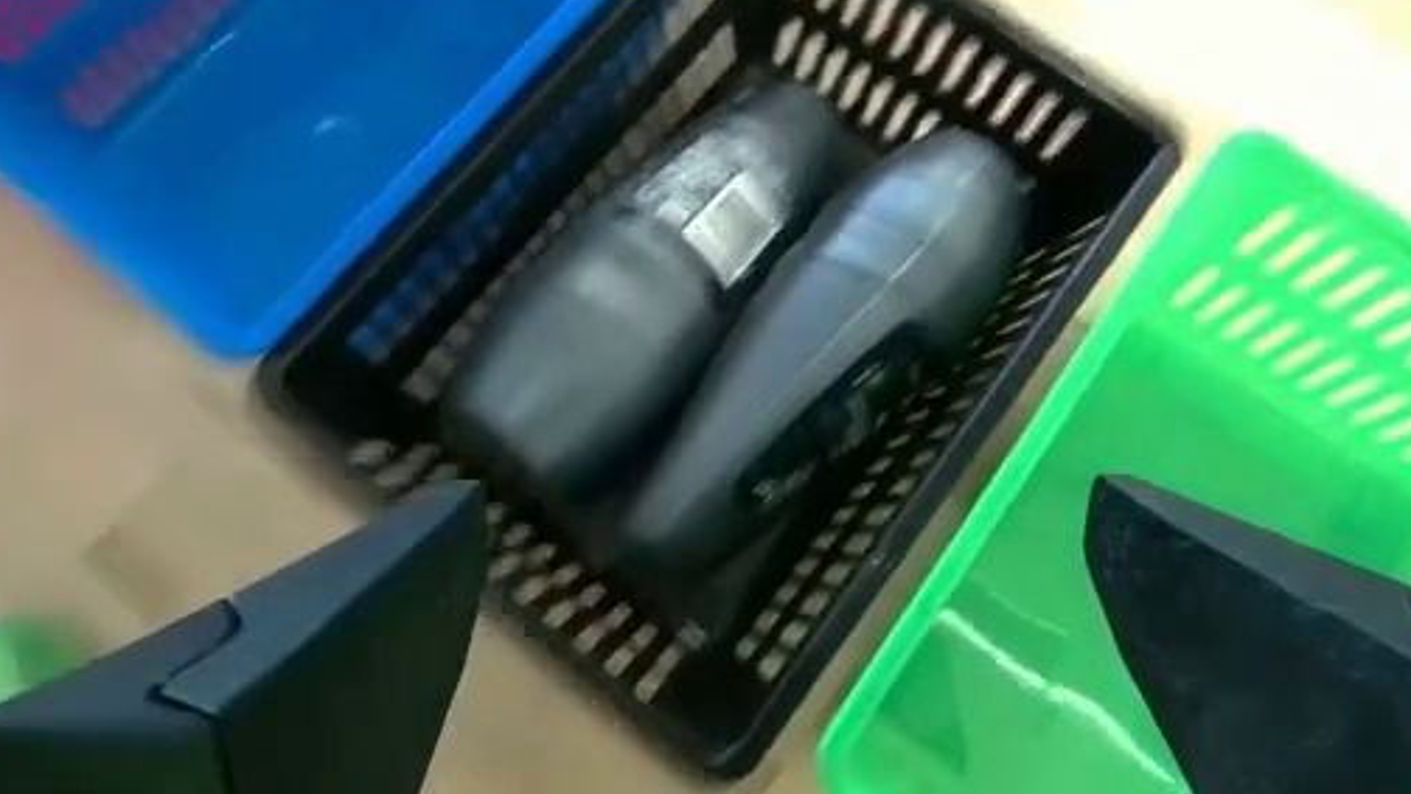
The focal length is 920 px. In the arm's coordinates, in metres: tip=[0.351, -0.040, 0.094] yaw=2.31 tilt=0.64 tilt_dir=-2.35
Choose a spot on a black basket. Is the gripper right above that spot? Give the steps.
Black basket: pixel (755, 714)
Going straight down, the gripper lands at: (789, 575)
Offset right in the image ≈ -0.007 m
Offset up in the image ≈ -0.024 m
Image right, in the arm's axes = (cos(yaw), sin(yaw)) = (cos(2.31), sin(2.31)) = (-0.674, 0.739)
Image up, in the arm's axes = (-sin(yaw), cos(yaw)) = (-0.739, -0.674)
Move = offset right · image right + offset up · image up = -0.007 · (-0.674, 0.739) + (-0.024) · (-0.739, -0.674) = (0.022, 0.011) m
Goal = tip + move = (0.351, -0.040) + (0.022, 0.011) = (0.373, -0.029) m
Length of the move = √(0.022² + 0.011²) = 0.025 m
Lined up (within 0.02 m)? 0.025 ≥ 0.02, so no
